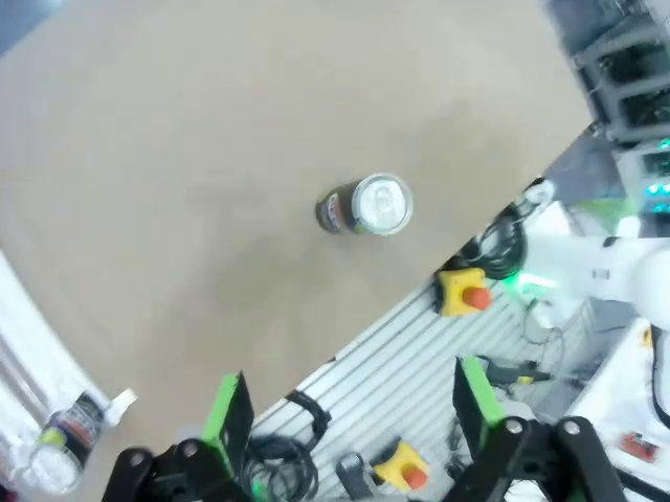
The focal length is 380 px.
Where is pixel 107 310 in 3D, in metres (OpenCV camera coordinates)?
(-0.262, 0.061, 0.380)

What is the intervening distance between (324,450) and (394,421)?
0.467 ft

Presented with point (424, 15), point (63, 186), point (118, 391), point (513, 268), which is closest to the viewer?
point (63, 186)

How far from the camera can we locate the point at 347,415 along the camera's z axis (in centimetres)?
63.4

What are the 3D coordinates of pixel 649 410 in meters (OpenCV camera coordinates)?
(0.891, 0.437, 0.748)

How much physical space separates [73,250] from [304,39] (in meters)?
0.376

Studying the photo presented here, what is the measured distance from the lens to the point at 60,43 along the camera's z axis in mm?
329

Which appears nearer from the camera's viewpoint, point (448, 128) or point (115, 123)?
point (115, 123)

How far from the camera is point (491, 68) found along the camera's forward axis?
1.684 ft

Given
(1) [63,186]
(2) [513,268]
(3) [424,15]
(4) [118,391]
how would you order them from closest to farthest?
(1) [63,186], (4) [118,391], (3) [424,15], (2) [513,268]

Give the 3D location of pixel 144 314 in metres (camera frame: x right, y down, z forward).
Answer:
(-0.219, 0.066, 0.396)

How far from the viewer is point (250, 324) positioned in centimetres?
43.7

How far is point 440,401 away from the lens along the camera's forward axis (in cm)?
69.5

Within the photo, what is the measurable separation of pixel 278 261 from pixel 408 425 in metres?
0.446

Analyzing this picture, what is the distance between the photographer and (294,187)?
44.0 cm

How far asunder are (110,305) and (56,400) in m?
0.148

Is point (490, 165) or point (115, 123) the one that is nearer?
point (115, 123)

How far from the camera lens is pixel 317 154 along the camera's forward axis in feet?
1.459

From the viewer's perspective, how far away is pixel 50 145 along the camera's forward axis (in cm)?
34.3

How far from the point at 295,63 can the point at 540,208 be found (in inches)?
22.48

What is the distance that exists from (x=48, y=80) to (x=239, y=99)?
9.89 inches

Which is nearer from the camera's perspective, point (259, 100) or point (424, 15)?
point (259, 100)

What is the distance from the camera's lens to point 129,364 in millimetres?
392
